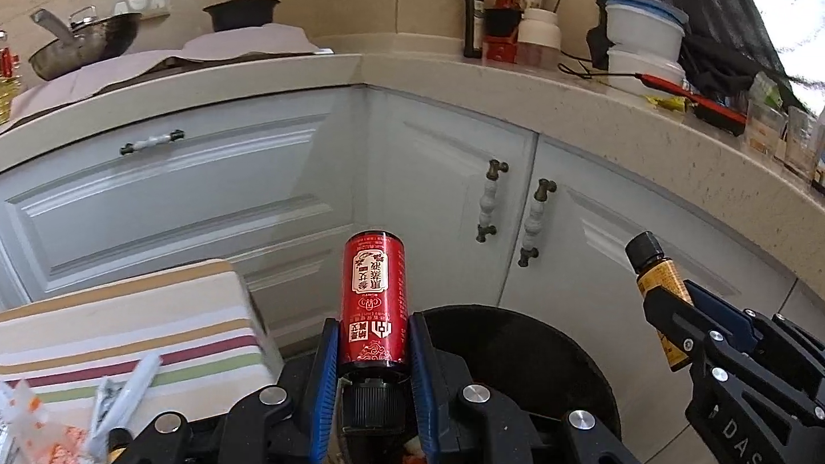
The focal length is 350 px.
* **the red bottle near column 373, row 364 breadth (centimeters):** 2.1
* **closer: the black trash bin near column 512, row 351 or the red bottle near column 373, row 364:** red bottle
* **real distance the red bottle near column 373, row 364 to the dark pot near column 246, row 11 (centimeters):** 86.5
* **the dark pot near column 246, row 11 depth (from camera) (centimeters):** 66.2
